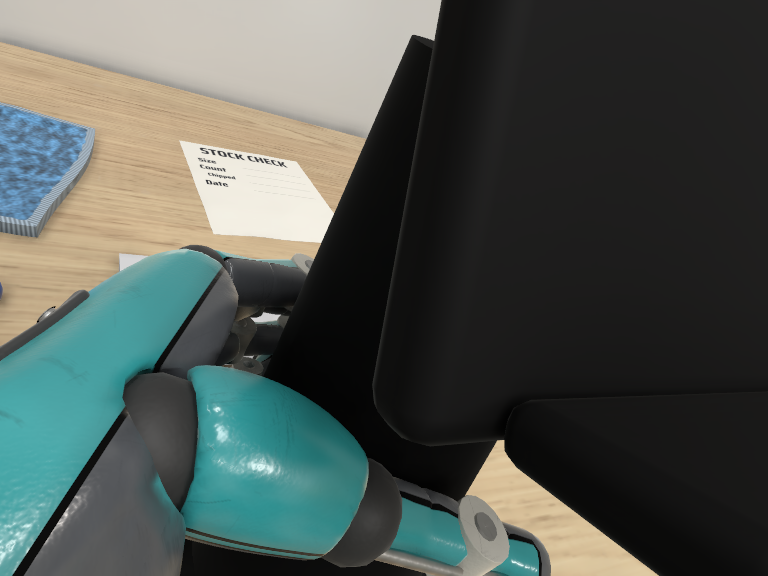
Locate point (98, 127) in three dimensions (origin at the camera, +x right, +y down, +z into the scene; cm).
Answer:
(-21.8, -12.3, 36.8)

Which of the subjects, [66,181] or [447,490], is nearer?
[447,490]

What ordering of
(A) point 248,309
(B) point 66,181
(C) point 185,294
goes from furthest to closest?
(B) point 66,181 → (A) point 248,309 → (C) point 185,294

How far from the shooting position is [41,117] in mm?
335

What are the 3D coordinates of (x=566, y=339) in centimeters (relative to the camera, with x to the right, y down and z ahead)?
(1.4, 0.4, 3.6)

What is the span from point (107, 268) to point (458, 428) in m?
0.25

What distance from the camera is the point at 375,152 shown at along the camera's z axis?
72 millimetres

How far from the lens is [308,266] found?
0.11 metres

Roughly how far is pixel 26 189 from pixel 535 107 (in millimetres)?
313

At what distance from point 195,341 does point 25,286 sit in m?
0.20

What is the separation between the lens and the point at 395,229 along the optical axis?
6.9cm

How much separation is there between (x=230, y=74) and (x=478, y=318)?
58.1 cm

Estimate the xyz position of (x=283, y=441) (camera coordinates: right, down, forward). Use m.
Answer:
(-0.012, 0.018, 0.057)

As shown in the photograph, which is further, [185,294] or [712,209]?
[185,294]

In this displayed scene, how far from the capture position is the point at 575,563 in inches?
7.79

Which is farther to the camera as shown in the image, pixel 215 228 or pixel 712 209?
pixel 215 228

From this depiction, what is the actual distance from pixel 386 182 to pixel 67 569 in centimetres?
5.5

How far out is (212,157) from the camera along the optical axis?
398mm

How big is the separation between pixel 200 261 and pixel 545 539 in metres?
0.19

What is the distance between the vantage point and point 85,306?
0.209ft

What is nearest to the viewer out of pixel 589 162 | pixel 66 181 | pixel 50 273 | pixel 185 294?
pixel 589 162

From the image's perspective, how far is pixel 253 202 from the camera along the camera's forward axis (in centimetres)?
35.7

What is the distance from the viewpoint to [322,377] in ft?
0.27
